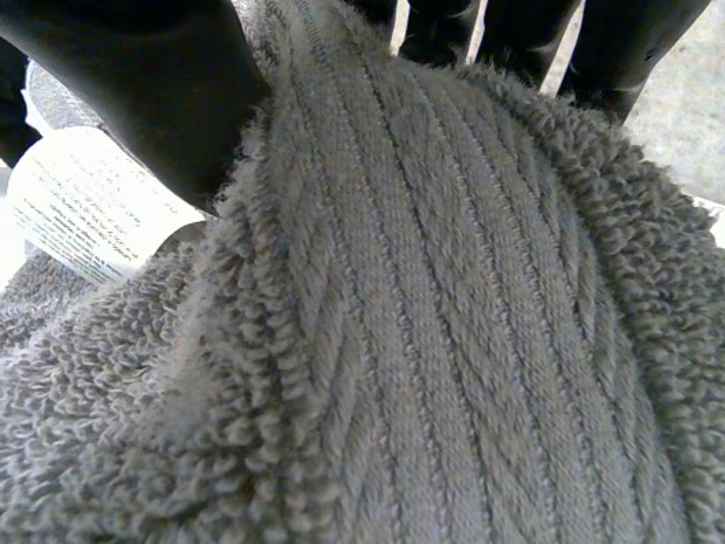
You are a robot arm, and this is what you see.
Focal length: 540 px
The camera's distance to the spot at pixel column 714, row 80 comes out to 21.4 inches.
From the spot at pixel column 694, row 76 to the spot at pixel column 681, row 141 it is 2.7 inches.
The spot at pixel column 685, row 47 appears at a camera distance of 21.5 inches.
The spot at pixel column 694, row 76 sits 21.7 inches from the camera.
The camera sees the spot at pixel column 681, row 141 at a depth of 22.8 inches.
